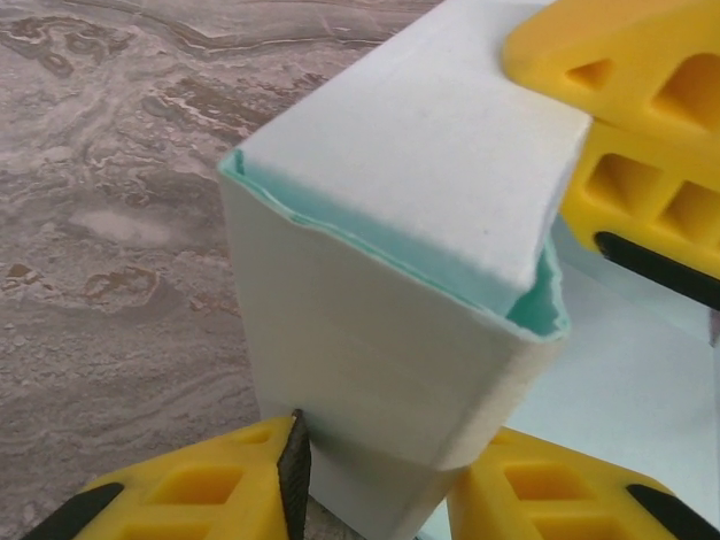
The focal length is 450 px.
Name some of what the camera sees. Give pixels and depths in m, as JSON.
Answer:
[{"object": "paper box", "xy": [395, 155], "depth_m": 0.060}]

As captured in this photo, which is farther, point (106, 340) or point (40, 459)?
point (106, 340)

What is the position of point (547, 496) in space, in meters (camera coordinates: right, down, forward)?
(0.029, 0.036, 0.070)

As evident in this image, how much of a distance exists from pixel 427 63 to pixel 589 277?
0.565 ft

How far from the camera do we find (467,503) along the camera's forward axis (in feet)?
0.222

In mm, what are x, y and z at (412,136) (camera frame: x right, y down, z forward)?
(7, -19, 62)

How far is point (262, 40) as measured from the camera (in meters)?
0.258

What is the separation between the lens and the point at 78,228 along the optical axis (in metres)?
0.156

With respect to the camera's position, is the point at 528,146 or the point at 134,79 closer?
the point at 528,146

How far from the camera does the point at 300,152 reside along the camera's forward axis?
2.30 inches

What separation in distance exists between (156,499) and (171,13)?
26.9 cm

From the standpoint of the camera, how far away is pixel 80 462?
11.6cm

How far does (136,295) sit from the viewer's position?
0.147 metres

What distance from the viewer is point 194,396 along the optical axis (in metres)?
0.133

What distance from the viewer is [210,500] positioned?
0.233ft

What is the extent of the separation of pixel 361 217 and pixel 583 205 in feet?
0.172

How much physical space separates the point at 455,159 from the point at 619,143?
3.4 cm

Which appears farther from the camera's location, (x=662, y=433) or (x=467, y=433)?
(x=662, y=433)
